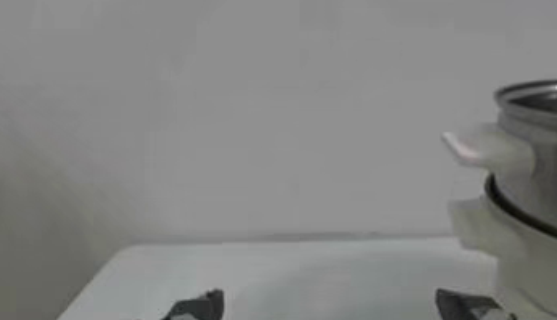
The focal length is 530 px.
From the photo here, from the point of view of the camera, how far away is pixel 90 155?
27.87 inches

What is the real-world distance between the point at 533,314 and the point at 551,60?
41.1cm

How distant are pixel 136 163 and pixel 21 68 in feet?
0.605

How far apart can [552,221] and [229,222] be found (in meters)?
0.476

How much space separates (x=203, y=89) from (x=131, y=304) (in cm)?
27.3

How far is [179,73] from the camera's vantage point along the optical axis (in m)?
0.670

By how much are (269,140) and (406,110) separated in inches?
6.95

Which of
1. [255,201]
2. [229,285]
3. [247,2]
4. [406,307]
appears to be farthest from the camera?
[255,201]

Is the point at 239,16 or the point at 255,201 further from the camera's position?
the point at 255,201

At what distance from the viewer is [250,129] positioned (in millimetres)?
679

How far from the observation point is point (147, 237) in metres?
0.729

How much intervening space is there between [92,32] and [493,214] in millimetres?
529

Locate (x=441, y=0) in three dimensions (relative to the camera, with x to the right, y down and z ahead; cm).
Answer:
(19.3, -18.8, 61.9)

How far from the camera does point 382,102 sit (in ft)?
2.149

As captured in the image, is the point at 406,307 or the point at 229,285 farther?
the point at 229,285

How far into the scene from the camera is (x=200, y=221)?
71.6 centimetres

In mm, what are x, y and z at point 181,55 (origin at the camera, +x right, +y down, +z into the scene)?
(-120, -129, 664)

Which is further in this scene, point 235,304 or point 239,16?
point 239,16

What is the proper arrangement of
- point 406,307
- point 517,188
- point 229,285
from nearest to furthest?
point 517,188 → point 406,307 → point 229,285

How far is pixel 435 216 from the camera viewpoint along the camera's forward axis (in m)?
0.684

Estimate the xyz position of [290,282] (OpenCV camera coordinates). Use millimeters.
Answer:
(14, 137, 587)

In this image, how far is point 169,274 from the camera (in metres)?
0.626

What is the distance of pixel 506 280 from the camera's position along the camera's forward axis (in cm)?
35.0
